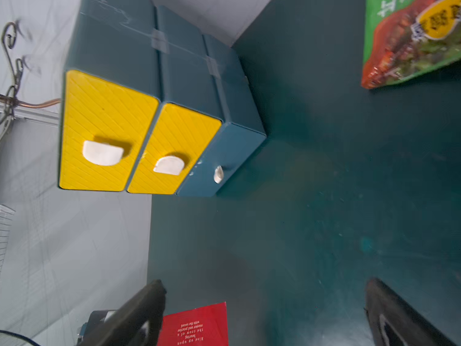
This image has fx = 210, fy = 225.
the gripped red postcard left/right of gripper ... left
planar gripper move to the yellow drawer at 183,133 (mm; count right and down as positive) ... [-93, -20]
gripper advance to level with the gripped red postcard (mm) ... 73
